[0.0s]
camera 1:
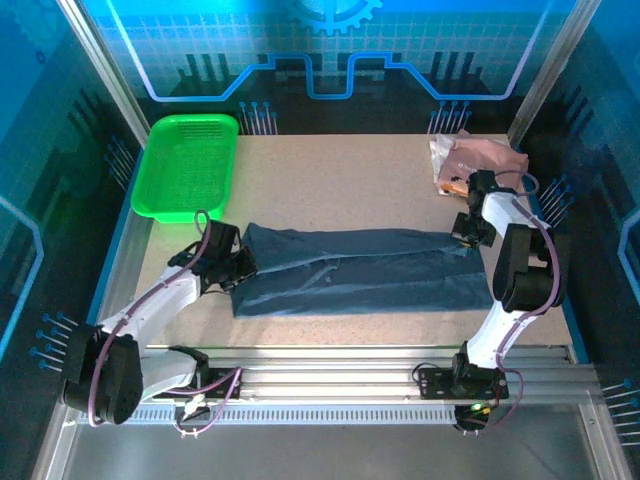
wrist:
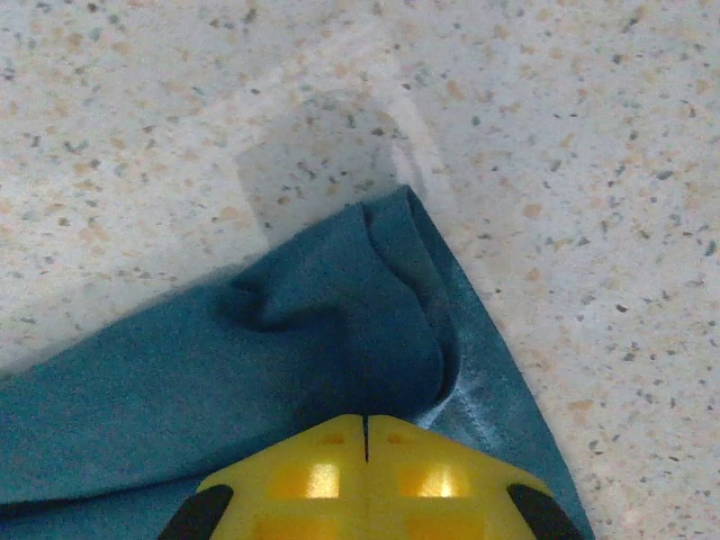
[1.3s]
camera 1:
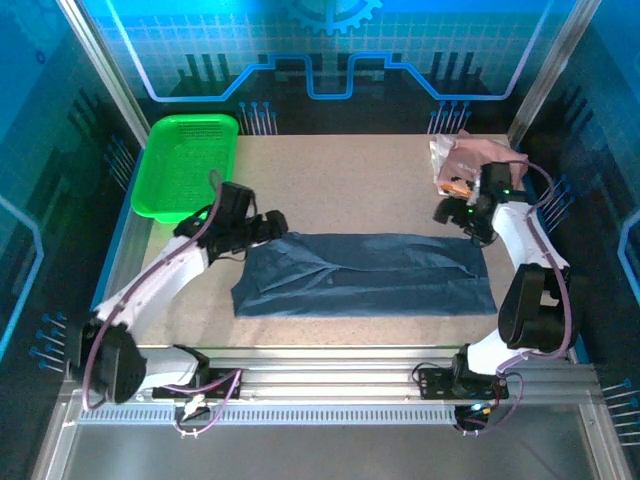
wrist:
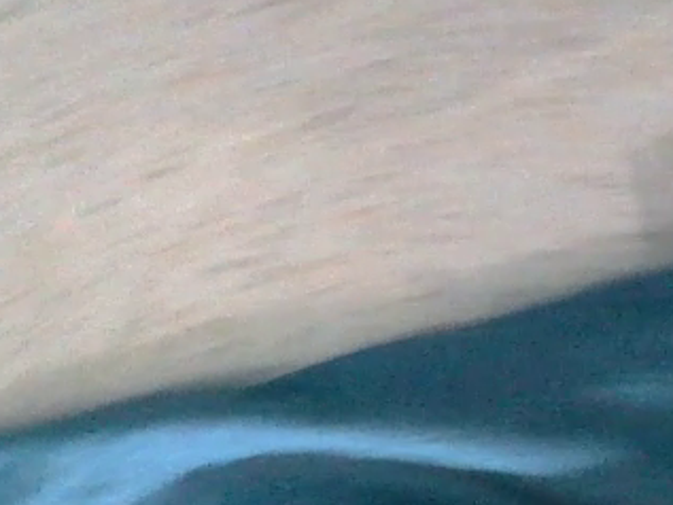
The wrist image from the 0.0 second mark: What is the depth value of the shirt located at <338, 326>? 11.4 centimetres
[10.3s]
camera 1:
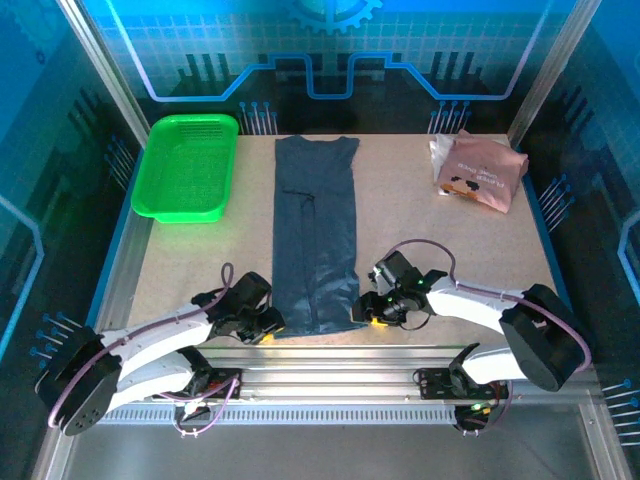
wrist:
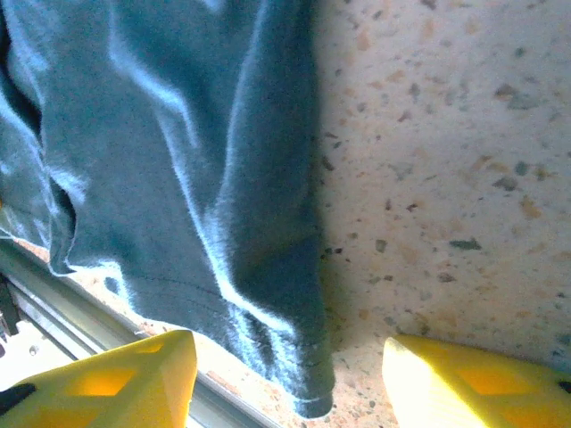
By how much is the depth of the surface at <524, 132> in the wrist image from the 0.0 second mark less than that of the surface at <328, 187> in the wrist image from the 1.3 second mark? 10.4 centimetres
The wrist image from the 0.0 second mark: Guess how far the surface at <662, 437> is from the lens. 13.3 centimetres
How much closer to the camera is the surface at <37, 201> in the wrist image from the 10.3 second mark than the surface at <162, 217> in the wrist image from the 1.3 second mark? 6.0 centimetres
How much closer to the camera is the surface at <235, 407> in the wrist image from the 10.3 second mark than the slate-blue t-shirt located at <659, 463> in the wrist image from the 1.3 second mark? 3.5 centimetres
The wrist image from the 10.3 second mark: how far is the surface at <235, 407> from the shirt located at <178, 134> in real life 11.4 centimetres
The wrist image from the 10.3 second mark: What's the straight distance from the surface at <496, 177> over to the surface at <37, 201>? 19.5 centimetres
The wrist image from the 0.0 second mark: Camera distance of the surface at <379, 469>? 6.8 centimetres
